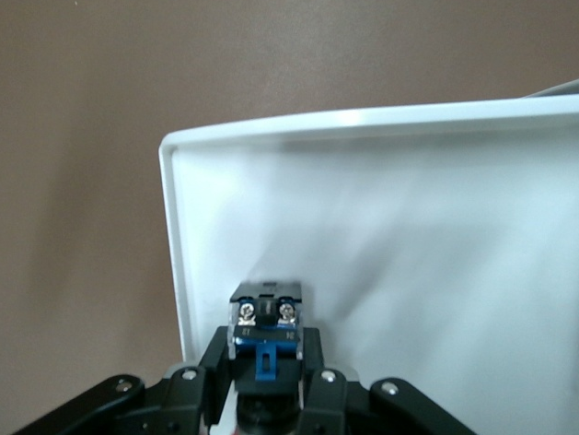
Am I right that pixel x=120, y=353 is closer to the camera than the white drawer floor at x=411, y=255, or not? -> No.
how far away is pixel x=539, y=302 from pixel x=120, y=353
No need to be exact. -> Approximately 36cm.
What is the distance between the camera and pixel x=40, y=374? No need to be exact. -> Approximately 37cm.
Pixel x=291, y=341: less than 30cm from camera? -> Yes.
